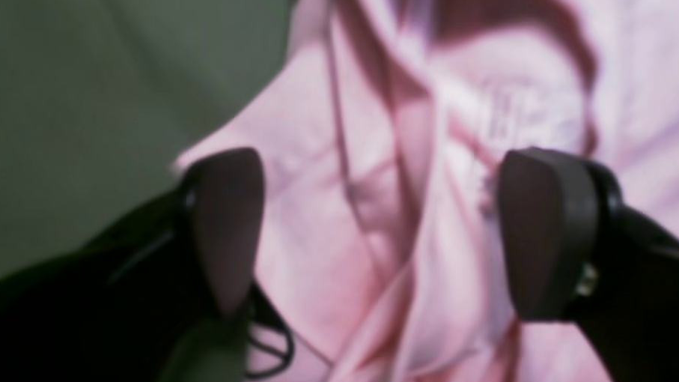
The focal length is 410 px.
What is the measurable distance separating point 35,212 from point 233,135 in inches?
2.02

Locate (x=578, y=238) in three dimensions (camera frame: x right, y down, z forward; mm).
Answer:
(44, 9, 70)

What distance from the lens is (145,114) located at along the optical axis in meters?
0.114

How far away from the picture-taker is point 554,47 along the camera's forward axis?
0.143 meters

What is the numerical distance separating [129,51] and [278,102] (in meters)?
0.039

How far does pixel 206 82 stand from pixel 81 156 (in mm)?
36

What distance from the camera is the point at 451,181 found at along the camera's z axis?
133mm

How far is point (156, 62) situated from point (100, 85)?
15 mm

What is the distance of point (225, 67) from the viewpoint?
11.8 centimetres

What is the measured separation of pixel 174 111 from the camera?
116 millimetres

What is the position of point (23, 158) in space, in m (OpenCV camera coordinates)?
(-0.076, -0.008, 0.107)

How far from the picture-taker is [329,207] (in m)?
0.129

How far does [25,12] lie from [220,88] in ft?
0.148

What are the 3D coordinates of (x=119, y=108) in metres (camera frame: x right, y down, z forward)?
(-0.056, -0.021, 0.112)

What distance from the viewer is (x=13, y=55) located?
0.341ft

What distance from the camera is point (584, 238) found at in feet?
0.228

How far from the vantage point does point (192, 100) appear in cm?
11.6

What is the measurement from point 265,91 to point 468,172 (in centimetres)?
7.0
